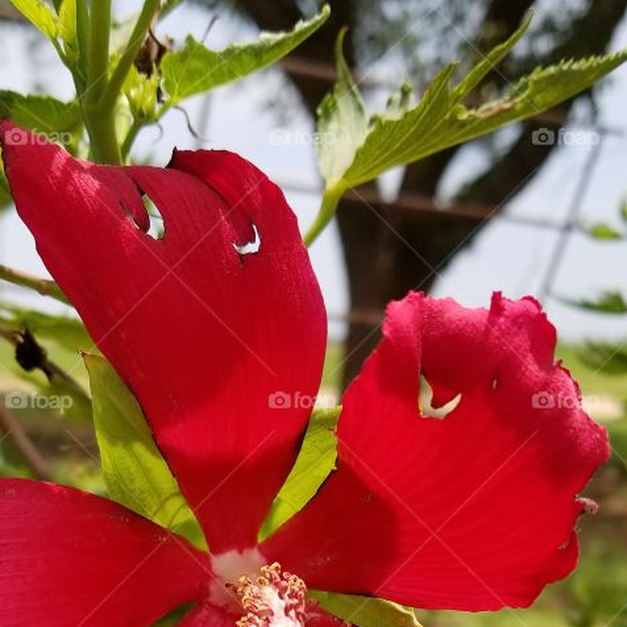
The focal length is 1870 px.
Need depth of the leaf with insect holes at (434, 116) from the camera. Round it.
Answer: about 35 centimetres
